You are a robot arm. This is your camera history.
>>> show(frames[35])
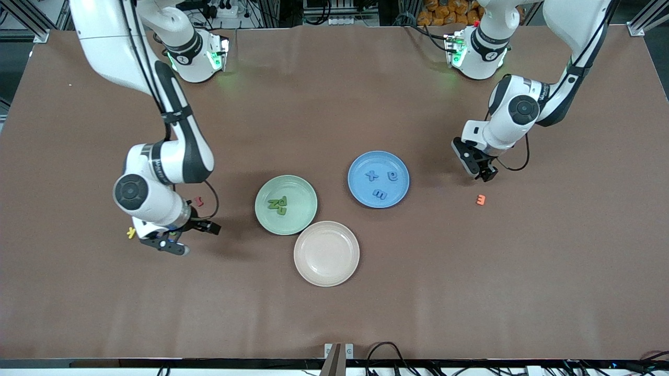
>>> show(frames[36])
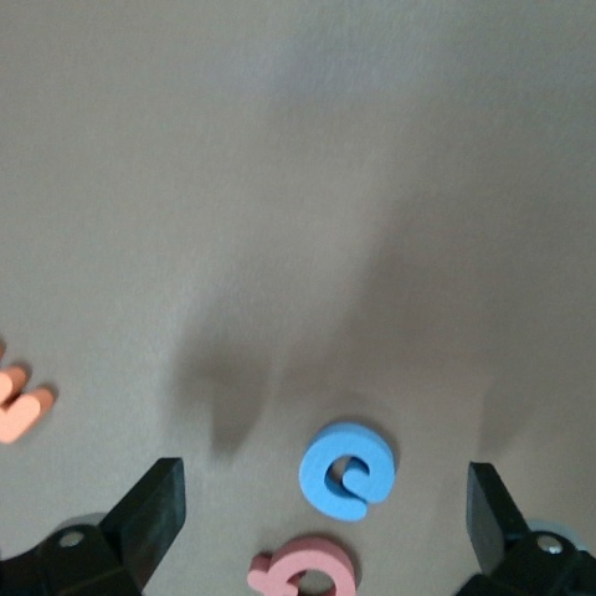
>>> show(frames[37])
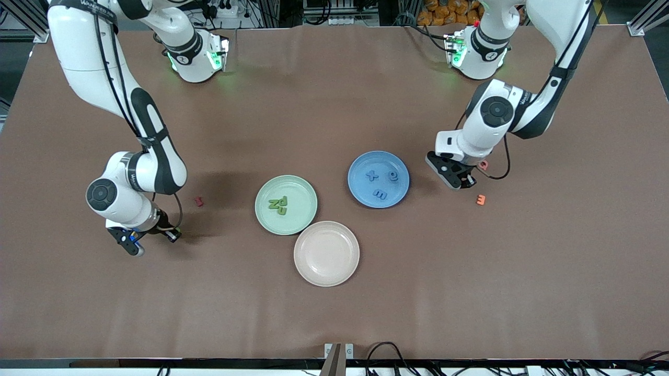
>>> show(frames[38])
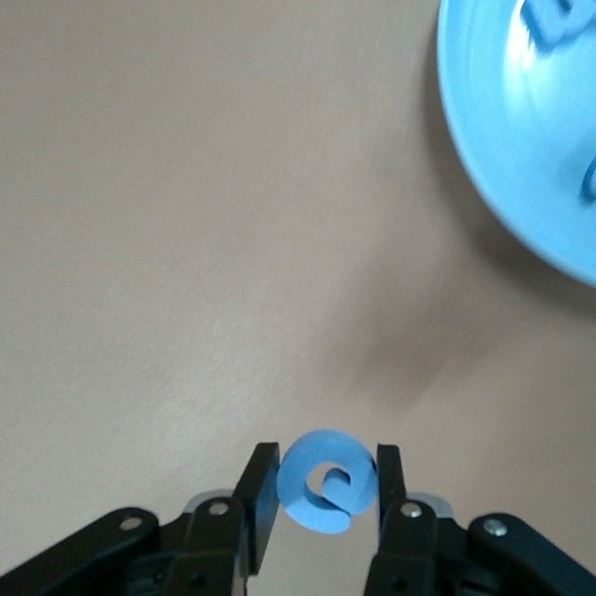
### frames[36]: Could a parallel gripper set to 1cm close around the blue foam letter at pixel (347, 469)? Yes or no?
No.

